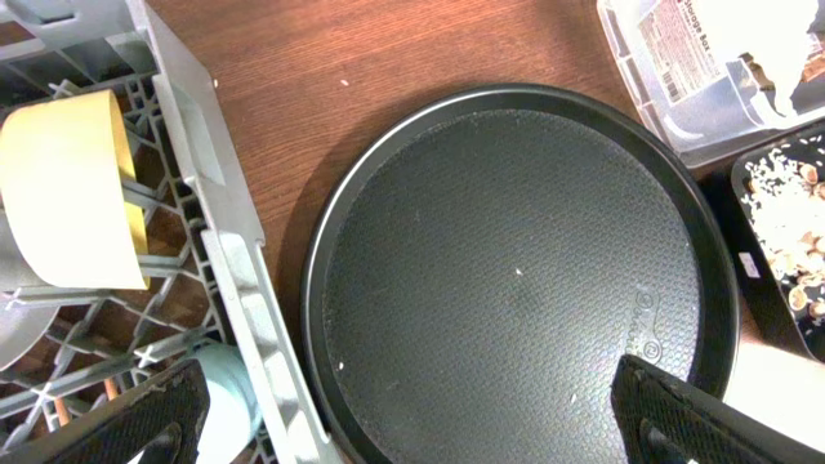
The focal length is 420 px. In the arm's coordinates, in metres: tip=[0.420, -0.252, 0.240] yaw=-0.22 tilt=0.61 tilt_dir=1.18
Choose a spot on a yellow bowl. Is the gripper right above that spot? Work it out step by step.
Yellow bowl: at (66, 193)
Going straight down, the gripper lands at: (375, 320)
Gap right in the image ≈ -0.153 m
Gap up in the image ≈ 0.065 m
Image right, in the arm's axes = (cos(yaw), sin(yaw)) = (cos(-0.22), sin(-0.22)) = (0.976, -0.218)
Image up, in the arm's axes = (-sin(yaw), cos(yaw)) = (0.218, 0.976)
Move = gap right · image right + gap up · image up = -0.153 · (0.976, -0.218) + 0.065 · (0.218, 0.976) = (-0.135, 0.097) m
Goal = tip + move = (0.420, -0.252) + (-0.135, 0.097) = (0.285, -0.155) m
Distance to move = √((-0.135)² + 0.097²) = 0.166 m
Lined up (within 0.02 m)? 0.166 ≥ 0.02, so no
